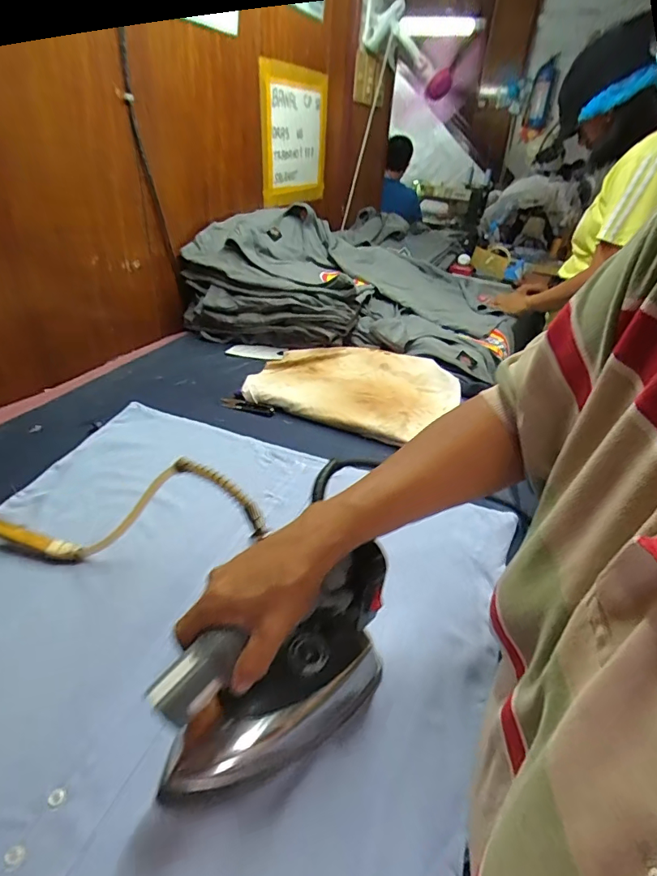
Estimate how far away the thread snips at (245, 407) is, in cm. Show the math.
Opposite edges: (222, 400), (274, 414)
Physical size ≈ 9.4 cm
Apparent size = √((274 − 222)² + (414 − 400)²) = 54 px
Focal length ≈ 460 px
Depth = focal length × physical size ÷ apparent size = 460 × 9.4 ÷ 54 = 80.1 cm
